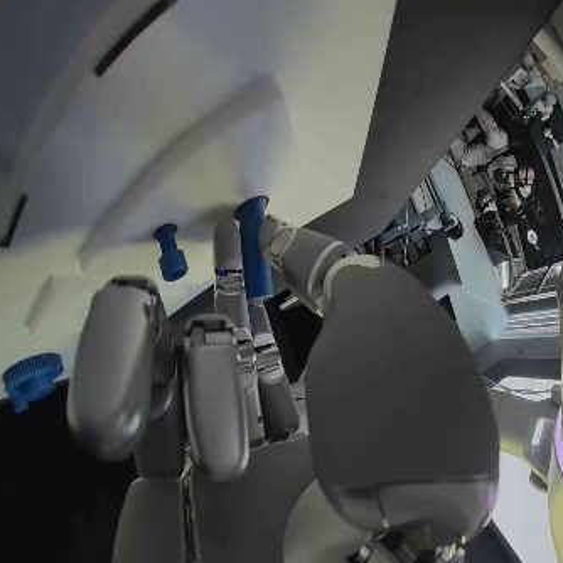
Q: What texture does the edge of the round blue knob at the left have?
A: Ridged, like gear teeth.
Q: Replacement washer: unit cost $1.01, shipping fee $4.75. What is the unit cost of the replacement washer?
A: The unit cost of the replacement washer is $1.01.
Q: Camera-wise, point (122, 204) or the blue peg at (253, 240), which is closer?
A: The closer one is point (122, 204).
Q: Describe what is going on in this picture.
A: A grey robotic hand is reaching toward a pale panel and has its fingers around a blue rod. Other blue parts stick out from the panel nearby. A cluttered workspace with equipment is visible in the background on the right.
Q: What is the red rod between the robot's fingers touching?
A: The rod is blue, and it meets a pale panel.
